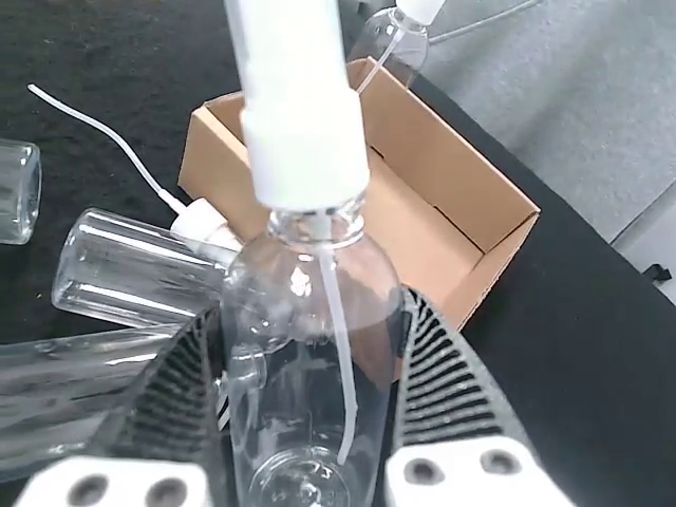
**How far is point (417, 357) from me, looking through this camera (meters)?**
0.106

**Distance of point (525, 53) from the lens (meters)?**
0.532

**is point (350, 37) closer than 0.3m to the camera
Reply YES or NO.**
NO

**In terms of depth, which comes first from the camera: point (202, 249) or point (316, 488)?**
point (316, 488)

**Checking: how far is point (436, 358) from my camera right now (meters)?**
0.104

